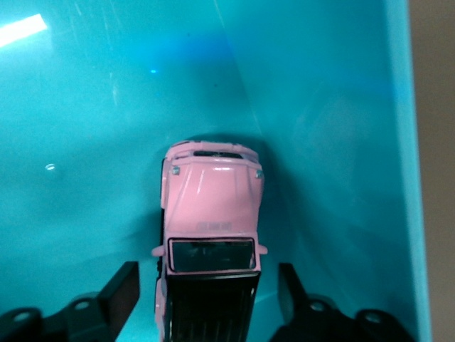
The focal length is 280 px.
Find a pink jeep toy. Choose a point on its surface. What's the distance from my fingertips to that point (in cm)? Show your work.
Where the fingertips would meet: pixel (211, 272), depth: about 16.4 cm
Pink jeep toy: pixel (209, 251), depth: about 13.2 cm
Ahead = object depth - fingertip depth = 13.2 - 16.4 = -3.2 cm
Right of the fingertips: about 0.1 cm
Down from the fingertips: about -2.2 cm
Straight-line distance = sqrt(ahead^2 + right^2 + down^2) = sqrt((-3.2)^2 + 0.1^2 + (-2.2)^2) = 3.9 cm
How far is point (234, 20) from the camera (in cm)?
13.0
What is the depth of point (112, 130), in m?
0.145
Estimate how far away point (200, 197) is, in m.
0.131
